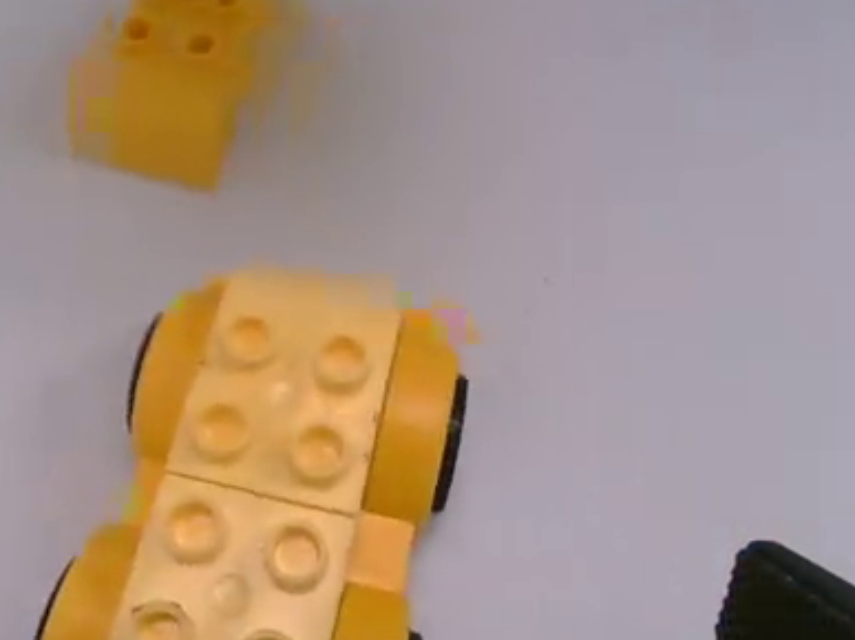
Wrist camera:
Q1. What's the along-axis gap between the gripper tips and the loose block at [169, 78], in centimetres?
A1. Roughly 13.0 cm.

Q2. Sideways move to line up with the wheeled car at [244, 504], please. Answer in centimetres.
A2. Roughly 1.0 cm to the left for the wheeled car at [244, 504].

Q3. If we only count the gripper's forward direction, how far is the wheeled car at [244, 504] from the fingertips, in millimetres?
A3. The wheeled car at [244, 504] is 35 mm ahead.

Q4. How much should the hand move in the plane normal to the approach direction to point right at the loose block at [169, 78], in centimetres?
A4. In the gripper's own frame, pointing the fingers straight at the loose block at [169, 78] calls for a shift of 3.3 cm to the left and 2.7 cm up.

